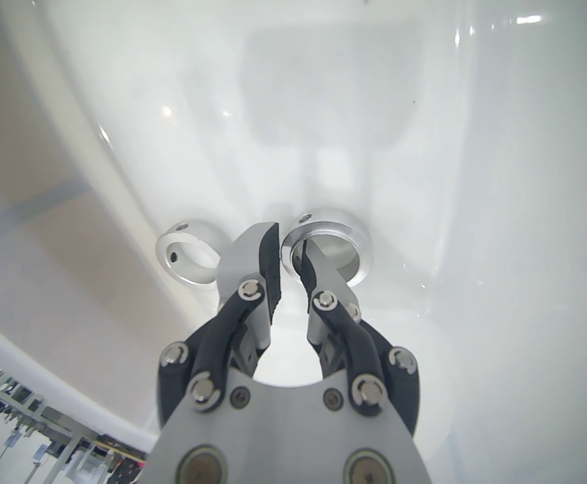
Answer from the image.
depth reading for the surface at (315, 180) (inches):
4.3
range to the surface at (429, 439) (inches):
10.6
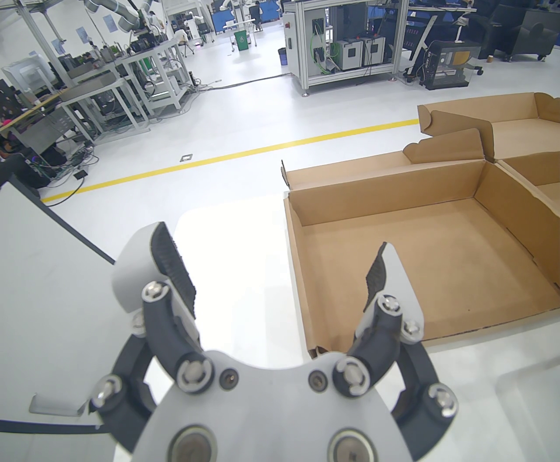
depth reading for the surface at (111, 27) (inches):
147.1
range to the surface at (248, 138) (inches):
85.6
